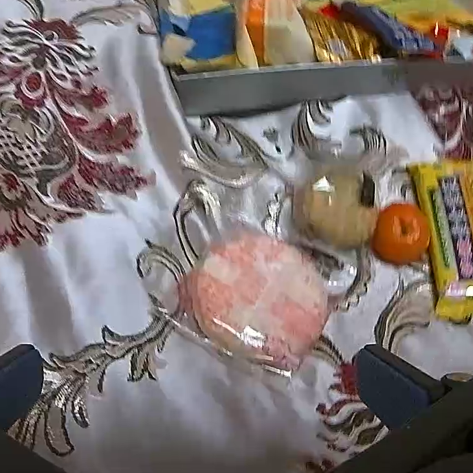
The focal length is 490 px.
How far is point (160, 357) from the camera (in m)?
0.223
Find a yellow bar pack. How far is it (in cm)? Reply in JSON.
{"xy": [466, 233], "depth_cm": 26.8}
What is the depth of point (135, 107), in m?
0.316
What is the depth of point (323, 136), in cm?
32.9
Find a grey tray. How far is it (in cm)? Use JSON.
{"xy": [291, 88], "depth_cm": 33.7}
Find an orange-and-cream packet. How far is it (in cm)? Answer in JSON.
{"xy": [268, 23], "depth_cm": 32.3}
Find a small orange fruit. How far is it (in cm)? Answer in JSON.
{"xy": [401, 233], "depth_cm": 26.2}
